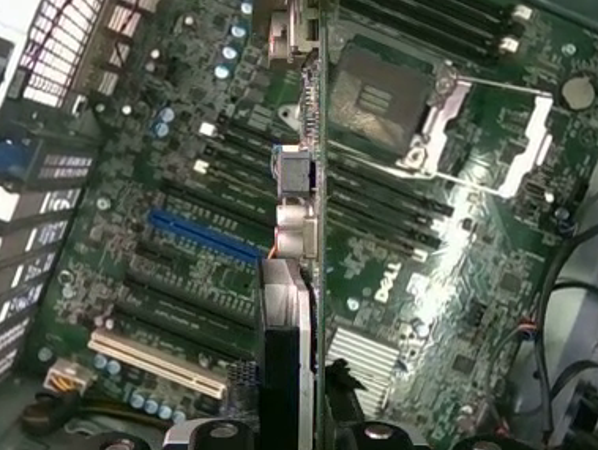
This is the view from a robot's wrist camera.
From the lens, the motherboard located at 183,171 is about 37.4 centimeters away.
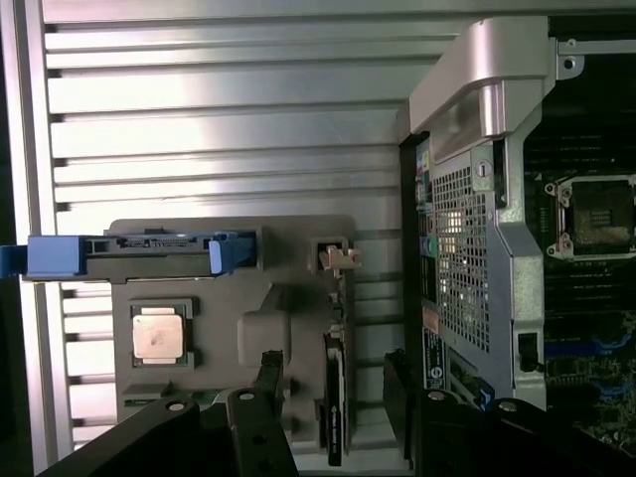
From the lens, the case wall located at 467,248 is about 24.7 centimeters away.
